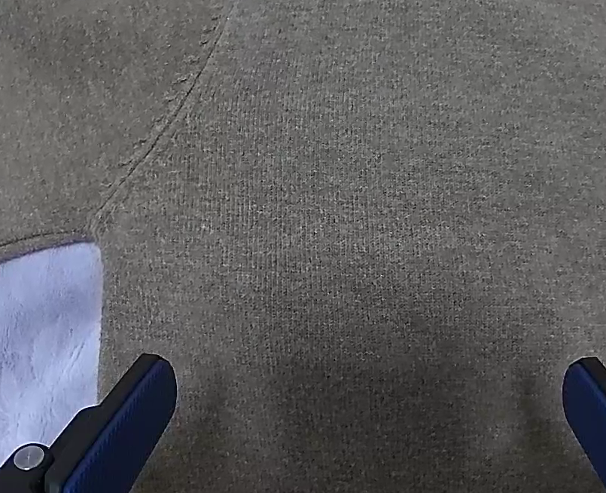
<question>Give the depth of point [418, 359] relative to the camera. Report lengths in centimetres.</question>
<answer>14.2</answer>
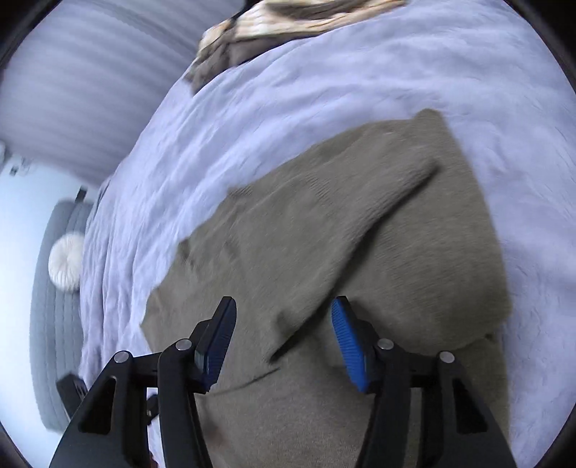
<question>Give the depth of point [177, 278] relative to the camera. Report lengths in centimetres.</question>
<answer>29.6</answer>
